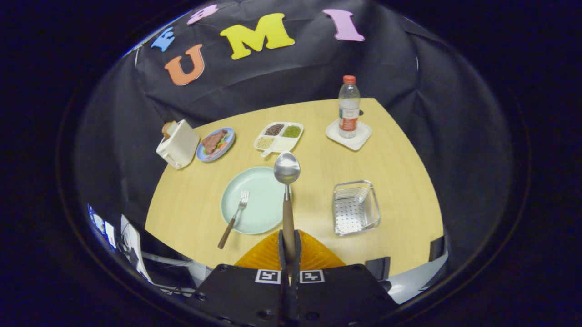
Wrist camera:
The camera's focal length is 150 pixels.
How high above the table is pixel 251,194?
~0.0 centimetres
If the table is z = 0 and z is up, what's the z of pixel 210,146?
~3.5 centimetres
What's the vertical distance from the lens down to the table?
~34.2 centimetres
